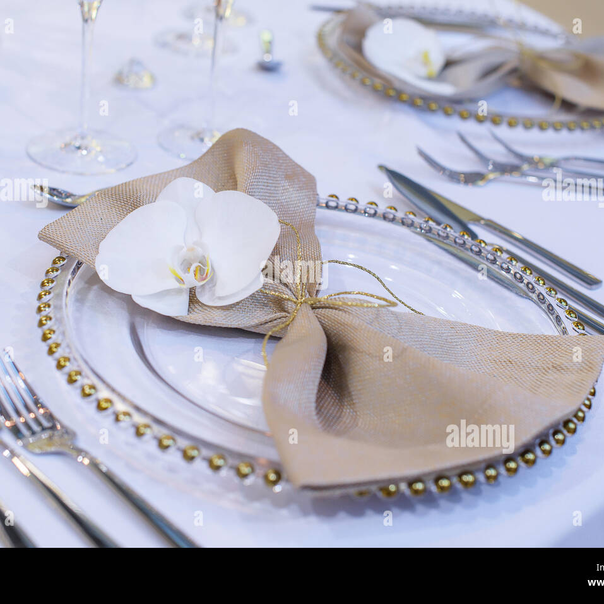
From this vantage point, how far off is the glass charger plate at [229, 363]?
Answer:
59.2 cm
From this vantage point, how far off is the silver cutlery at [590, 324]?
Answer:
67.9 cm
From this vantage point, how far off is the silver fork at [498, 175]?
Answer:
84.7 cm
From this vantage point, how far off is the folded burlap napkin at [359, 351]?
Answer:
57.5 cm
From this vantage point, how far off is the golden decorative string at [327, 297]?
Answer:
61.0 cm
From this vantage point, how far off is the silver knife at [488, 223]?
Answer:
77.2 cm
